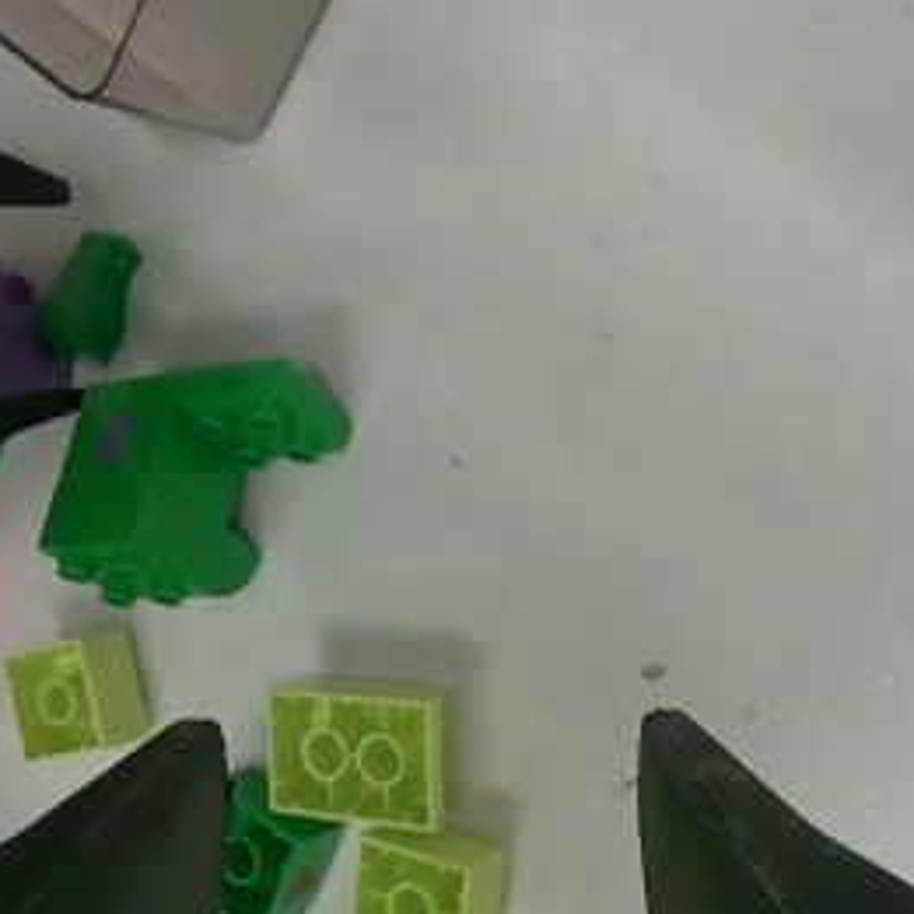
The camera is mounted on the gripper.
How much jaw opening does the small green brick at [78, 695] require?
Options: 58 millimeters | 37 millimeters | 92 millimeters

37 millimeters

